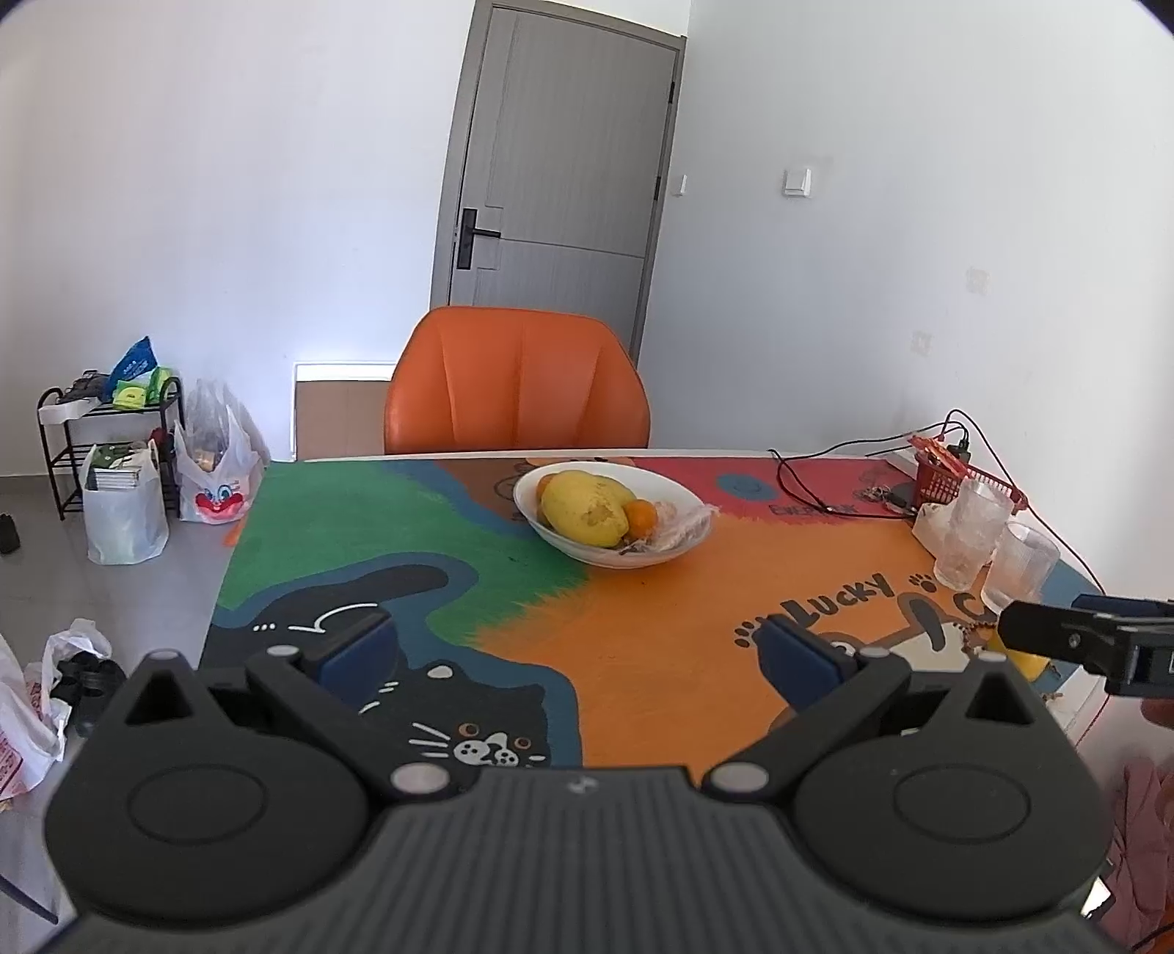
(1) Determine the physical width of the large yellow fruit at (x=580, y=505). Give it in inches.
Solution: 3 in.
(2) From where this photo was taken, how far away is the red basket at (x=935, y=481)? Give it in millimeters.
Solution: 746 mm.
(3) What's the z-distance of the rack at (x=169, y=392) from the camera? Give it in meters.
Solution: 1.55 m.
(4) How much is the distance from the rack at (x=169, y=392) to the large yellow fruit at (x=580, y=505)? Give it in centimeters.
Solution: 188 cm.
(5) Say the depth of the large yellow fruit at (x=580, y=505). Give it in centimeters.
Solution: 46 cm.
